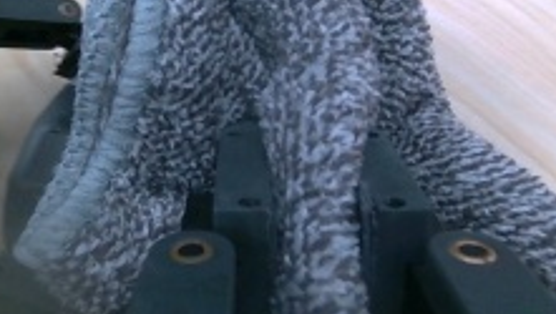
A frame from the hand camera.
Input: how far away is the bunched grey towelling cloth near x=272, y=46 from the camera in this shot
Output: 92 mm.
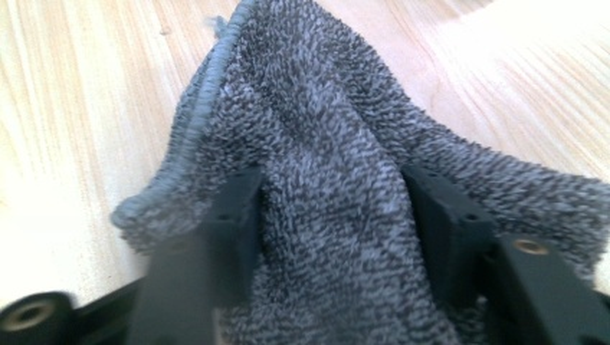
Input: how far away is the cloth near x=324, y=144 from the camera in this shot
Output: 93 mm.
